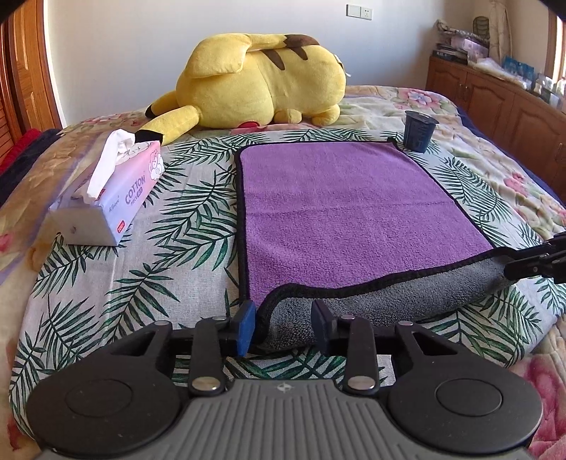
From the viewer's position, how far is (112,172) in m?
0.228

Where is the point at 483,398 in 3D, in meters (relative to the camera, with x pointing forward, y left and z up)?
(0.043, -0.050, -0.039)

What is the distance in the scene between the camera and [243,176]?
0.325 metres

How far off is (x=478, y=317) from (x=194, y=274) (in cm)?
25.2

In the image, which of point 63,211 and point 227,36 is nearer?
point 63,211

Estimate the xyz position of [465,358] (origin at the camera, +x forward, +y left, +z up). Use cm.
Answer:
(6.1, -5.5, -3.5)

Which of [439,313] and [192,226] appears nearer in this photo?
[439,313]

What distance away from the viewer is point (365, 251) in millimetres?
235

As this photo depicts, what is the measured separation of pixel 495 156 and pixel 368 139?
440 millimetres

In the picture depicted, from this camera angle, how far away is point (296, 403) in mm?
53

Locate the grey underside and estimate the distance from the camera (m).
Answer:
[389,301], 0.182 m

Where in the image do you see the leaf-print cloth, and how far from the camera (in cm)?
(177, 226), 26.1 cm

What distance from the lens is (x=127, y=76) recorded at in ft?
3.591

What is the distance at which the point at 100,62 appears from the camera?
96.1 centimetres

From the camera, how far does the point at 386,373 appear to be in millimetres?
152

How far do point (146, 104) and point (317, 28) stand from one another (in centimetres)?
111.2

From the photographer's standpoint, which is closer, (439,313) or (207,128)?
(439,313)

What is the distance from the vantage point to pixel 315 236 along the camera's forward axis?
0.247 metres

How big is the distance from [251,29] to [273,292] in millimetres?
1549
